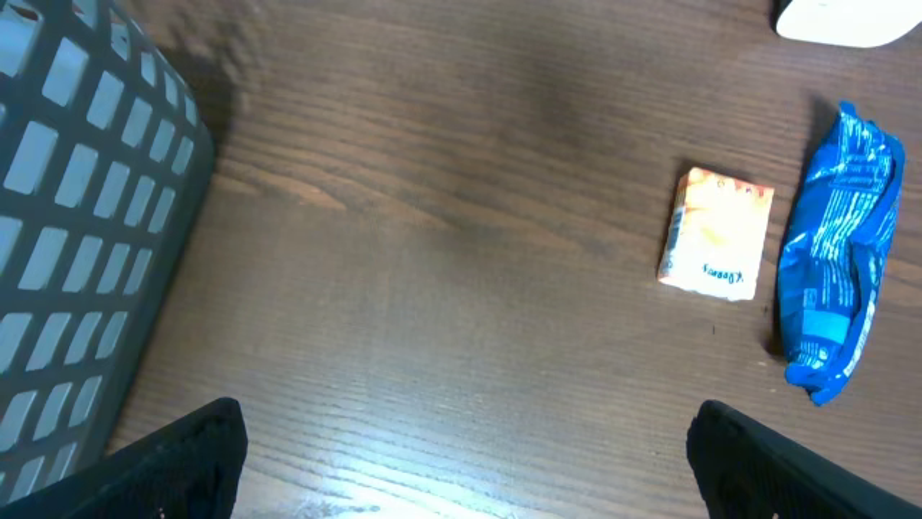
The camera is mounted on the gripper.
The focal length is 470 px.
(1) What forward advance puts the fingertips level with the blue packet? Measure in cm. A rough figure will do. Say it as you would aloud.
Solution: twenty-one centimetres
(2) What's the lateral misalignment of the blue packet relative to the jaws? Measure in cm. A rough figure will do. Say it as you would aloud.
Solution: right twenty-five centimetres
